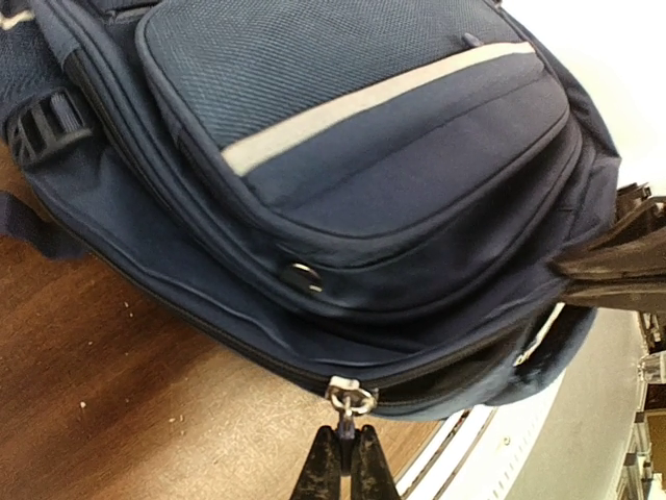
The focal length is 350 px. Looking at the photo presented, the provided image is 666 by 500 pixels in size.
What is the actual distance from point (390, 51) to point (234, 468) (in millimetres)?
223

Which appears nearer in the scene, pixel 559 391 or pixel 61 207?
pixel 61 207

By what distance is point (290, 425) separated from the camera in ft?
0.618

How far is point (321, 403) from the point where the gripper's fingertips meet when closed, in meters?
0.115

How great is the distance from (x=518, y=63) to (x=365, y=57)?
0.346 ft

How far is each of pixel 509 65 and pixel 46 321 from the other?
0.282 metres

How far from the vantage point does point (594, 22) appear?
1.429ft

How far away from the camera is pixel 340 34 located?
0.128 m

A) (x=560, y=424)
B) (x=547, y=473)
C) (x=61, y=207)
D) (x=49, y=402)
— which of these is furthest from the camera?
(x=560, y=424)

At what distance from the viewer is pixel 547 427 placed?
0.320 meters

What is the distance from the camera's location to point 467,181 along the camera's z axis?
128 millimetres

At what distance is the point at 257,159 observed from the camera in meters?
0.105

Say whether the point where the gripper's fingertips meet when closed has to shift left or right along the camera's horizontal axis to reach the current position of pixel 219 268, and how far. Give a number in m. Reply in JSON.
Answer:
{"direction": "left", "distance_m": 0.042}

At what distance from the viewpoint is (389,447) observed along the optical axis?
218 millimetres

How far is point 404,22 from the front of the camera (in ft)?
0.464

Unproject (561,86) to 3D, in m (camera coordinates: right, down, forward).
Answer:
(0.151, -0.119, 0.188)

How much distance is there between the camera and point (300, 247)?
0.356 ft

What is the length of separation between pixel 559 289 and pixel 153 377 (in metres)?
0.188

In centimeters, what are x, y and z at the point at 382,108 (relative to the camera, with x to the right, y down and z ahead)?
(1.6, -5.7, 12.4)

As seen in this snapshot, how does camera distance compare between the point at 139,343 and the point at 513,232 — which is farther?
the point at 139,343

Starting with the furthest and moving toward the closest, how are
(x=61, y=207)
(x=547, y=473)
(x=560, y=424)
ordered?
(x=560, y=424), (x=547, y=473), (x=61, y=207)

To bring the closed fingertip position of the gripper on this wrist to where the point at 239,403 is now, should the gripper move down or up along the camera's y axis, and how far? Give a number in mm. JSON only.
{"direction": "down", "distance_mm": 26}

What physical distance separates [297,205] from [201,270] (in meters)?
0.039

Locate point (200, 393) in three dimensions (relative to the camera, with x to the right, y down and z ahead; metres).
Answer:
(-0.075, 0.071, 0.168)

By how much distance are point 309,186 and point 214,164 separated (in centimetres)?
3.1

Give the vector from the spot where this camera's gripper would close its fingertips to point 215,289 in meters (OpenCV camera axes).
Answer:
(-0.042, -0.044, 0.016)

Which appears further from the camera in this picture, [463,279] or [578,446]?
[578,446]
